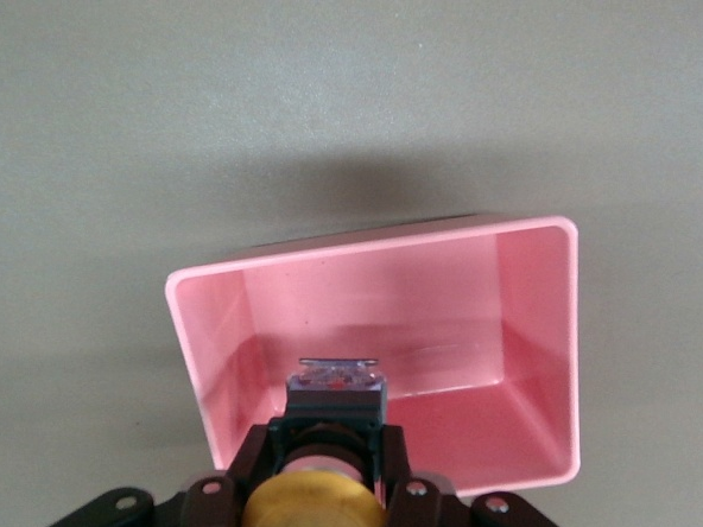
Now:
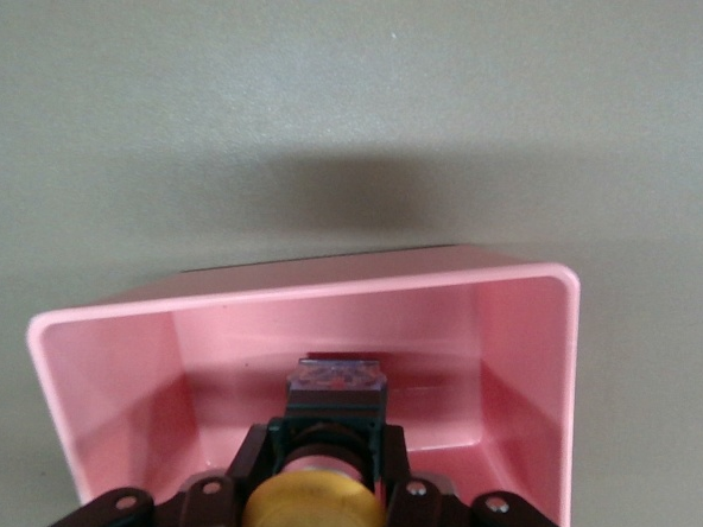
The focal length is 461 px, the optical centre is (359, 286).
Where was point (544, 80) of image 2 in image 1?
[544, 74]
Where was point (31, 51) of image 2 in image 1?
[130, 73]
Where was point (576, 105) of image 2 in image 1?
[572, 94]
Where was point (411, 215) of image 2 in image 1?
[439, 191]
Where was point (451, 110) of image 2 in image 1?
[469, 104]
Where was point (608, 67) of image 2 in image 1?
[597, 61]
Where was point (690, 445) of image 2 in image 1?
[681, 378]
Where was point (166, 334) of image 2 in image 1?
[243, 297]
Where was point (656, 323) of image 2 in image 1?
[647, 274]
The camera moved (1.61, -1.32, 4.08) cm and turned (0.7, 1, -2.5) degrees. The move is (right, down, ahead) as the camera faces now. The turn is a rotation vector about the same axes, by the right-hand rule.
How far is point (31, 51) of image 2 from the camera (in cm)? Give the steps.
Match in image 1: (130, 73)
Lens distortion: small
Without the rotation = (130, 73) rotated by (-0.7, -1, 2.5) degrees = (131, 68)
Shift in x = 131 - 31 = 100 px
Pixels from centre = 131 - 359 = -228 px
Depth = (focal length * move right - pixels from centre * move ahead) / shift = (461 * 1.61 - (-228) * 4.08) / 100 = (742.21 - (-930.24)) / 100 = 1672.45 / 100 = 16.7 cm
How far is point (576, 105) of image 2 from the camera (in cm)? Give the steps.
Match in image 1: (572, 94)
Lens distortion: small
Without the rotation = (572, 94) rotated by (-0.7, -1, 2.5) degrees = (569, 111)
Shift in x = 569 - 576 = -7 px, too small to triangulate
Depth ≈ 17.6 cm
